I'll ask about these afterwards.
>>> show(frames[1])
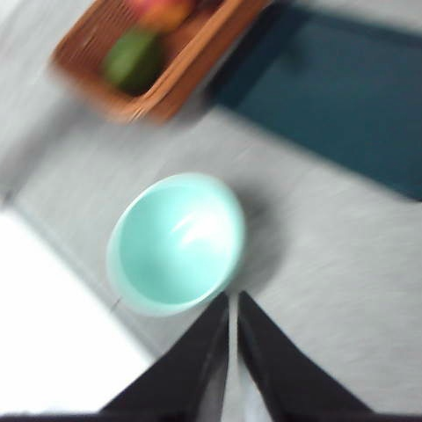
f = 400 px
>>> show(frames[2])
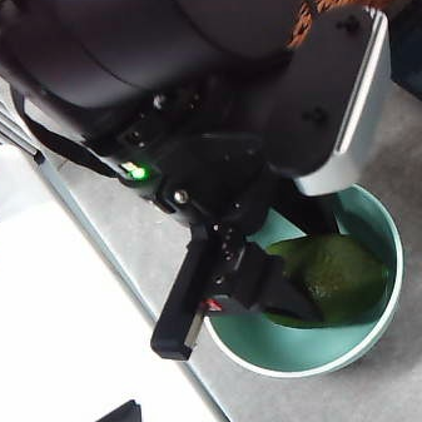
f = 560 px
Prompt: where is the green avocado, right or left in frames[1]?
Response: Left

